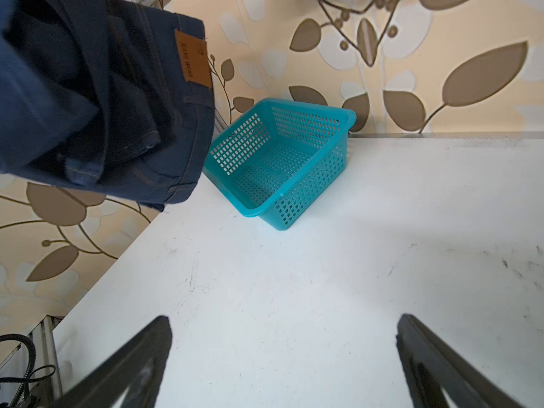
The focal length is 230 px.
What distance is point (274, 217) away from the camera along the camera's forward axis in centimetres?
39.8

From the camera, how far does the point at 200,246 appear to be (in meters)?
0.53

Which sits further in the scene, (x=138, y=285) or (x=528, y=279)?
(x=138, y=285)

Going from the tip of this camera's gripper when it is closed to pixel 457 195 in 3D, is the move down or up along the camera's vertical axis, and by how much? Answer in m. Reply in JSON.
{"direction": "up", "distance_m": 0.061}

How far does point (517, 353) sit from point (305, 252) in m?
0.26

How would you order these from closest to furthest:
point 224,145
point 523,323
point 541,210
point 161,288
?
1. point 523,323
2. point 541,210
3. point 161,288
4. point 224,145

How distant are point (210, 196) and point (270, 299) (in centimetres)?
36.5

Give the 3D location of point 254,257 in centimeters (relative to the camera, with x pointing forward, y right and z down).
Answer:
(43.8, -3.0, 9.4)

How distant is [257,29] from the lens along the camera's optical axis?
1.658ft

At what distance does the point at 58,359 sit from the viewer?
20.30 inches

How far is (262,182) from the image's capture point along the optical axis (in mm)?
578

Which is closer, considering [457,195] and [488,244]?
[488,244]

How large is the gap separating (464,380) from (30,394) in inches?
29.05

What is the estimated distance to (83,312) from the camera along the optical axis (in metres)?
0.58

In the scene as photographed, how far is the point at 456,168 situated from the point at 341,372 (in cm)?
33.5

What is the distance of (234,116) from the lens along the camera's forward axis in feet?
2.62

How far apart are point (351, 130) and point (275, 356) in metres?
0.48

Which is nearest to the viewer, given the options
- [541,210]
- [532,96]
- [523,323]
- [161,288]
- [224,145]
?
[523,323]

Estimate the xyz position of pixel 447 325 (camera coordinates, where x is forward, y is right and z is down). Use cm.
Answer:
(24.7, 19.6, 12.6)

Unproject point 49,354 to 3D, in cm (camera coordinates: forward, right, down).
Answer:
(54.1, -49.0, 31.1)

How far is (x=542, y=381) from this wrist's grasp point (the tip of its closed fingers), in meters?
0.28

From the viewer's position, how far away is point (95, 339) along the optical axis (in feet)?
1.65

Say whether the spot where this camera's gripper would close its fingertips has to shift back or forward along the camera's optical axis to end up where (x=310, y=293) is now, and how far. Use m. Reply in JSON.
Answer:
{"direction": "forward", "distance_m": 0.248}

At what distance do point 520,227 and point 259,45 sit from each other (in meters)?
0.57

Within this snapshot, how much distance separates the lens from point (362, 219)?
37.9 centimetres

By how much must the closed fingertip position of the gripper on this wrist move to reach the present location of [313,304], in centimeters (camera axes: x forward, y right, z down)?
(23.6, 5.7, 8.8)

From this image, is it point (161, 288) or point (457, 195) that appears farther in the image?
point (161, 288)
